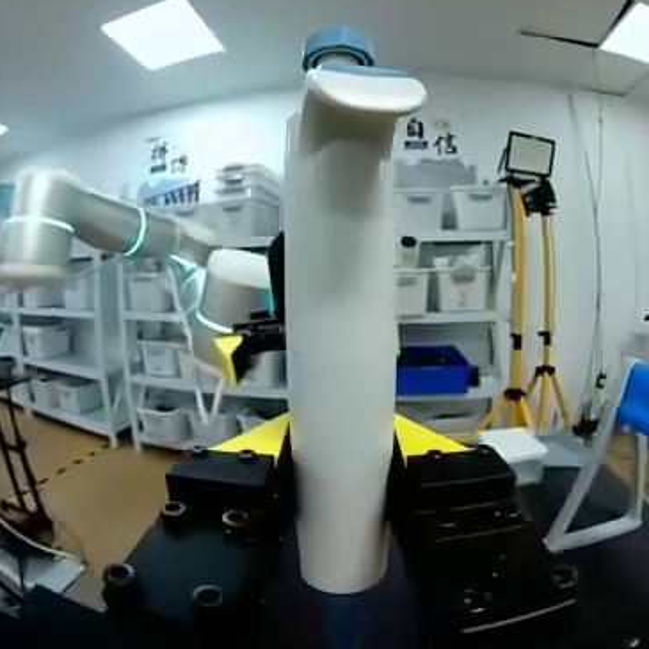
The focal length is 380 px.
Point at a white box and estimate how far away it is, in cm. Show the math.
Pixel: (413, 283)
Edges: (413, 271), (413, 315)
Apparent size = 315 − 271 = 44 px
Actual size ≈ 22.6 cm
Depth = focal length × actual size / apparent size = 380 × 22.6 / 44 = 195.2 cm
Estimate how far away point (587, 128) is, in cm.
225.1
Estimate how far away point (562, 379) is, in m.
2.239
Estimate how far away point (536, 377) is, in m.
1.890
